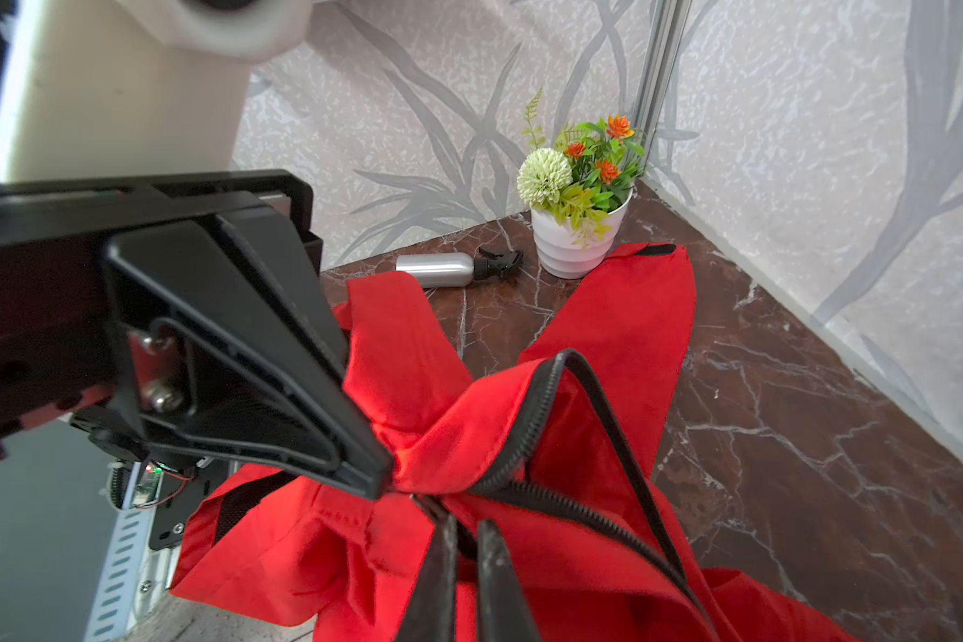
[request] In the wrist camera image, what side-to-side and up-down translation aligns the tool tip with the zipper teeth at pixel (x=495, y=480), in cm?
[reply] right by 0.9, then up by 1.7
